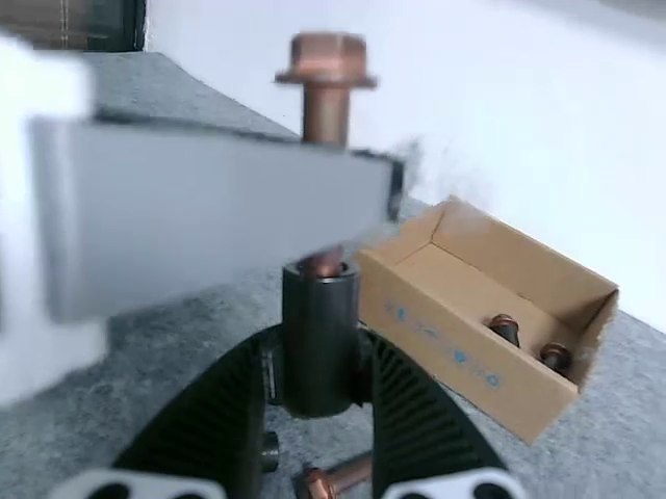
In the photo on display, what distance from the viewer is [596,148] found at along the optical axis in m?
0.404

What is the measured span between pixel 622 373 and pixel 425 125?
0.287 meters

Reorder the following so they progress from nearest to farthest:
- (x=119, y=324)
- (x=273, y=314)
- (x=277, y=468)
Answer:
(x=277, y=468) → (x=119, y=324) → (x=273, y=314)

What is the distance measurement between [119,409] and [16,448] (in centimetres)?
4.2

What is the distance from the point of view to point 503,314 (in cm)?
34.0

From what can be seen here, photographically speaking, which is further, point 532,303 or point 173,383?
point 532,303

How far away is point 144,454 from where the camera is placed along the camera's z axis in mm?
74

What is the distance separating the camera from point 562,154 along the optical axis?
1.380 ft

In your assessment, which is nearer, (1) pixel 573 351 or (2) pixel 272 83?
(1) pixel 573 351

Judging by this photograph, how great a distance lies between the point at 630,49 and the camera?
1.214 ft

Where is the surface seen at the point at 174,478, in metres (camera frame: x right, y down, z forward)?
(-0.025, 0.034, 0.070)

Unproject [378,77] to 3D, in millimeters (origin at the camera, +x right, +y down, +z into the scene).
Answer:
(35, -183, 498)

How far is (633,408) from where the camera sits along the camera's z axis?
324 mm

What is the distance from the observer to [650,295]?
16.41 inches

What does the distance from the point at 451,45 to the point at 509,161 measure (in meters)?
0.123

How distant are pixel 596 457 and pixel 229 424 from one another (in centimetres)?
27.1

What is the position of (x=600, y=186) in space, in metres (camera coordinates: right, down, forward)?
(0.223, -0.056, 0.412)

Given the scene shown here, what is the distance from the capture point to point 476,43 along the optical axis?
43.3cm

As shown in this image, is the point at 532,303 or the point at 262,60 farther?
the point at 262,60

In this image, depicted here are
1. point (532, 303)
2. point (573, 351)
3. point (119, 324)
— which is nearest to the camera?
point (119, 324)

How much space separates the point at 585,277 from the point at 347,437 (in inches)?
9.28

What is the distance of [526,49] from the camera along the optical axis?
411 millimetres

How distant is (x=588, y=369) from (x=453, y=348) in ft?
0.244
